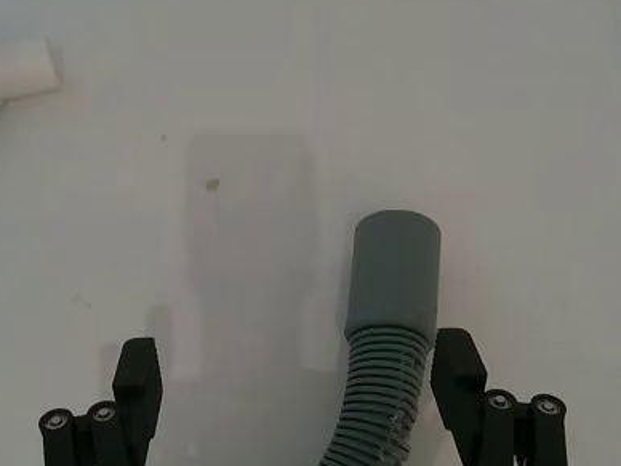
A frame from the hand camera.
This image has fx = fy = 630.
Comparing how far the spot at pixel (26, 20) and the spot at pixel (309, 210) are from the camera, the nearer is the spot at pixel (309, 210).
The camera sees the spot at pixel (581, 127) at a depth of 9.3 inches.
In the real scene, the spot at pixel (18, 82) and the spot at pixel (309, 210) are separated by 4.5 inches, point to point.
